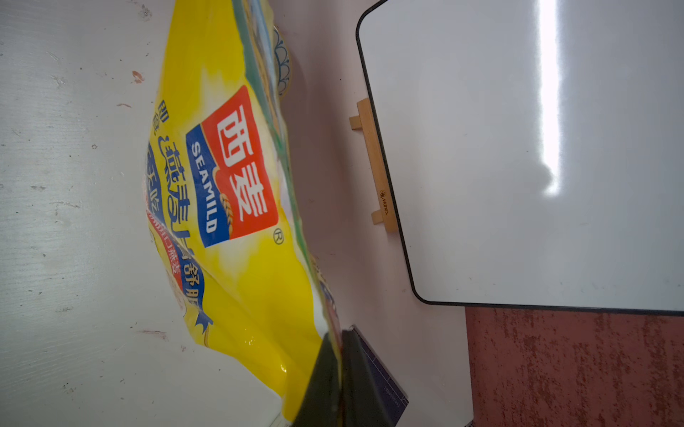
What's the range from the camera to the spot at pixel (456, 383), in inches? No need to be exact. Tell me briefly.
The camera is separated from the spot at pixel (456, 383) by 20 in.
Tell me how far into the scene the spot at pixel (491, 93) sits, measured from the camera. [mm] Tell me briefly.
Along the camera's viewing axis, the spot at pixel (491, 93) is 286 mm out.
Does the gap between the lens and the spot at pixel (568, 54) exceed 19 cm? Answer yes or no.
yes
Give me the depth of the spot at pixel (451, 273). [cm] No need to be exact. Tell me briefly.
Looking through the camera, the spot at pixel (451, 273) is about 35 cm away.
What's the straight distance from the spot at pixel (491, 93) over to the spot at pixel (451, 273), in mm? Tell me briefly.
From the spot at pixel (491, 93) to the spot at pixel (451, 273) it is 228 mm.
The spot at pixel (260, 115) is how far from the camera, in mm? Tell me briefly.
Relative to the camera, the spot at pixel (260, 115) sits at a depth of 112 mm.
